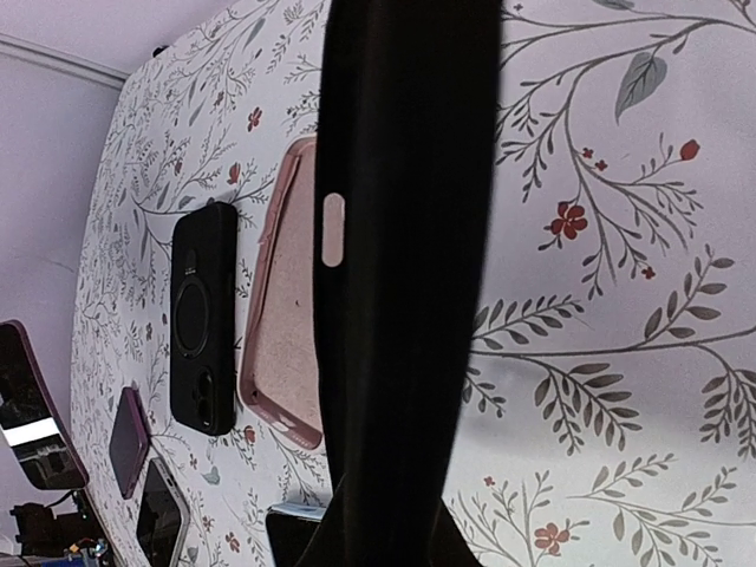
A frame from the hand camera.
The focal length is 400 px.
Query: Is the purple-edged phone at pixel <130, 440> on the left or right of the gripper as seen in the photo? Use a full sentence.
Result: To center on the purple-edged phone at pixel <130, 440>, the arm must translate left.
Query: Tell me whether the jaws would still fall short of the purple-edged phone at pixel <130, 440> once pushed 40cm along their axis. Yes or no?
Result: no
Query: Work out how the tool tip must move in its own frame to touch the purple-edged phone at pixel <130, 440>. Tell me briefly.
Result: You'd move 24.7cm to the left, 19.2cm down and 16.6cm forward.
